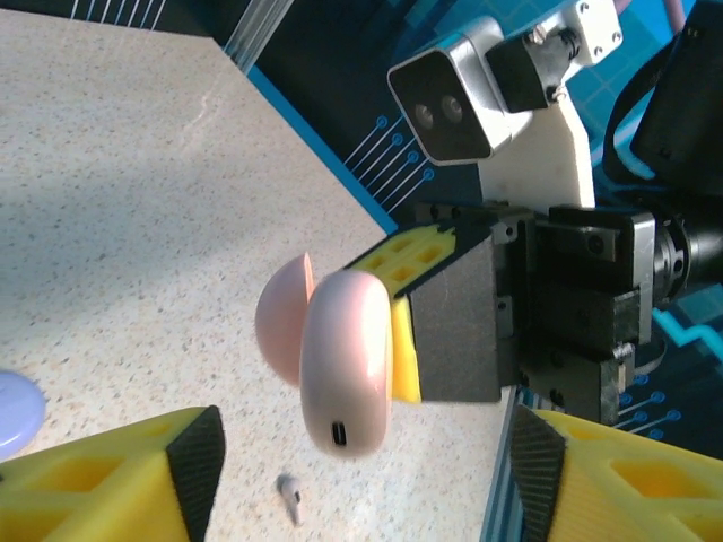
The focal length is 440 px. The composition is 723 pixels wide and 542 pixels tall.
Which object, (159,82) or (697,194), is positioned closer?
(697,194)

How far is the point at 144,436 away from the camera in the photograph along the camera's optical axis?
0.08 meters

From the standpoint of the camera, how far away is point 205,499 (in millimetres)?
86

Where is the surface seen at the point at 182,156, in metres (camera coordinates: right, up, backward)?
(-0.194, 0.123, -0.474)

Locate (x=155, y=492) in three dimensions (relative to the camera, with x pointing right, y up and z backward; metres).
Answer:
(-0.032, -0.034, -0.067)

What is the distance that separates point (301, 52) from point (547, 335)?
2.248 ft

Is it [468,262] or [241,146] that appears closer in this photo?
[468,262]

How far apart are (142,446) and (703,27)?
204mm

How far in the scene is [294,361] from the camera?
0.406 feet

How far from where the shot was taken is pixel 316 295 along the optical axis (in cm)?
10.8

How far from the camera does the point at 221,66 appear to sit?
0.65m

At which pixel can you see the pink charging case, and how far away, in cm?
[345,378], 9.8 cm

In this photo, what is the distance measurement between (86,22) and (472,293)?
0.58 m

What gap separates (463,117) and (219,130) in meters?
0.47

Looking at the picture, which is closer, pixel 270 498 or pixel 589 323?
pixel 589 323

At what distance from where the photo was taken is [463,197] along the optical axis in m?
0.67

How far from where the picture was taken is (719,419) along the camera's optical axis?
2.047 feet

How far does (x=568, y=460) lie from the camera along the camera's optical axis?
2.71 inches
